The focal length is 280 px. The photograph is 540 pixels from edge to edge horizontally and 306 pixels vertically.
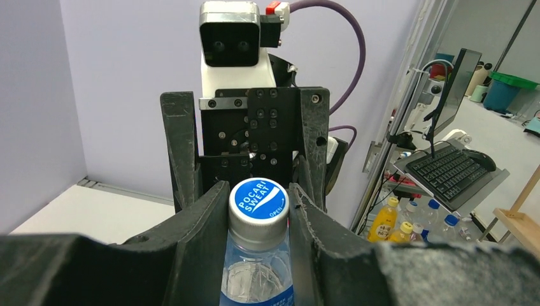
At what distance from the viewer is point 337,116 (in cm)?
89.4

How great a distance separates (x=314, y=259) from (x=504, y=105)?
3.510m

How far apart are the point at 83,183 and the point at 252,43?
109.1cm

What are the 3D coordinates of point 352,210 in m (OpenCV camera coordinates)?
(0.311, 0.200, 1.018)

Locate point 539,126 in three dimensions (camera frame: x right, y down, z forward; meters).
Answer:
(2.069, -0.228, 2.080)

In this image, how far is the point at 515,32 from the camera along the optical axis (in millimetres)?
2791

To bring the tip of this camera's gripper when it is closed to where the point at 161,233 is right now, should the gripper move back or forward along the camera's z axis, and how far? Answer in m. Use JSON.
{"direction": "back", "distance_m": 0.071}

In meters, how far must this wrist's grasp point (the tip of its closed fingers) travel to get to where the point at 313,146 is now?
0.063

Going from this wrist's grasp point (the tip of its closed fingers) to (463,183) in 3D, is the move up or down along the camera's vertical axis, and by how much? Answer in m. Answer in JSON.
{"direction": "down", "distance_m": 0.052}

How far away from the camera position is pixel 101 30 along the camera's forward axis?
814 mm

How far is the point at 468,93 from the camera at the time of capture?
3067mm

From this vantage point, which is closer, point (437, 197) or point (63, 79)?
point (437, 197)

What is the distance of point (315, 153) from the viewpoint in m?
0.192

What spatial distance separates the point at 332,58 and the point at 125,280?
862mm

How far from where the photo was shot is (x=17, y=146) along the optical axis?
74.5 centimetres

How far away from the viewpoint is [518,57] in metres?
2.753

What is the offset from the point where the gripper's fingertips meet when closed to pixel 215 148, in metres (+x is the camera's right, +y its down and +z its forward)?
(-0.037, -0.023, 0.068)

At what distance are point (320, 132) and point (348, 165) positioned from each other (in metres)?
0.804

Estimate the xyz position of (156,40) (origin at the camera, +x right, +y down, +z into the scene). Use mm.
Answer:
(-330, -343, 809)

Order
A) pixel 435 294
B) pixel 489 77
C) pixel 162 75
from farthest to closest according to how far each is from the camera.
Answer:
1. pixel 489 77
2. pixel 162 75
3. pixel 435 294

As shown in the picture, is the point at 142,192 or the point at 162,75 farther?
the point at 142,192

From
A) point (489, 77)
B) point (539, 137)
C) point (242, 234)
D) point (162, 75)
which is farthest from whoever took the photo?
point (489, 77)

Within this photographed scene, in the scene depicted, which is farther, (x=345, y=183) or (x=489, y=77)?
(x=489, y=77)

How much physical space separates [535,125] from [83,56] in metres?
2.938

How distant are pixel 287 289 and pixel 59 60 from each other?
100.7 centimetres

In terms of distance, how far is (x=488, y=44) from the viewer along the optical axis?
3016 mm

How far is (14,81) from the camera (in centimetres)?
70.3
